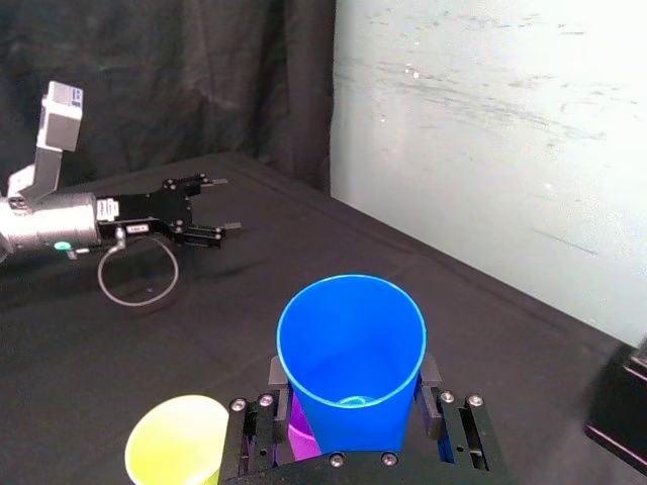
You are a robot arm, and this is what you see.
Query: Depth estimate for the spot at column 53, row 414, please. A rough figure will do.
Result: 35 cm
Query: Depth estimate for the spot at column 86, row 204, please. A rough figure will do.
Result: 41 cm
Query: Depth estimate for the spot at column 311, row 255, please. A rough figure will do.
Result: 57 cm
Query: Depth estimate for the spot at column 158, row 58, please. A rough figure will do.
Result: 76 cm
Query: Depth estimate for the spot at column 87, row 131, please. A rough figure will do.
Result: 75 cm
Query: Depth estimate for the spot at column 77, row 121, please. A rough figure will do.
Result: 32 cm
